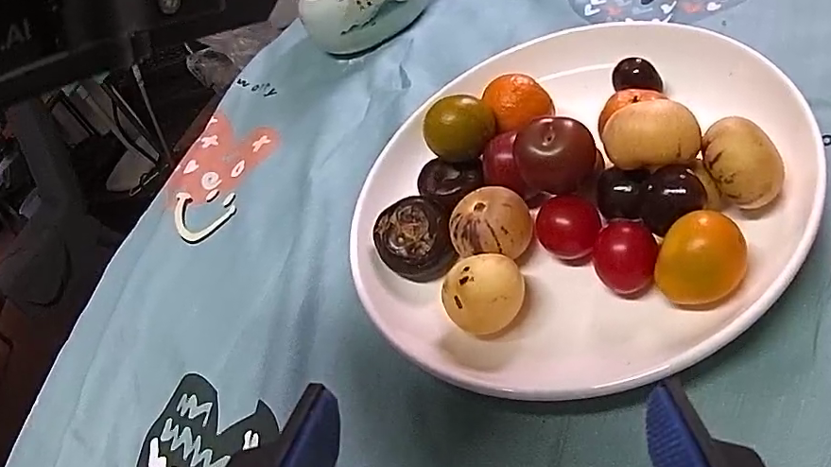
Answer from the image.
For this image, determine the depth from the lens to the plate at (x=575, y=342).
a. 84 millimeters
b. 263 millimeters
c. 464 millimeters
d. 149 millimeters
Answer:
b. 263 millimeters
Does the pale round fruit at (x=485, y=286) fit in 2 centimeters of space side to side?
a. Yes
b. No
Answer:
b. No
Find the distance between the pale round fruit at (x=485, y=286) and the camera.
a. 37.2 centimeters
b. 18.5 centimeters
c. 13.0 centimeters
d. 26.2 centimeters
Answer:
d. 26.2 centimeters
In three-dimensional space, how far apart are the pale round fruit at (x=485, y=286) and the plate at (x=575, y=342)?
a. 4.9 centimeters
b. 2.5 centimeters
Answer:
a. 4.9 centimeters
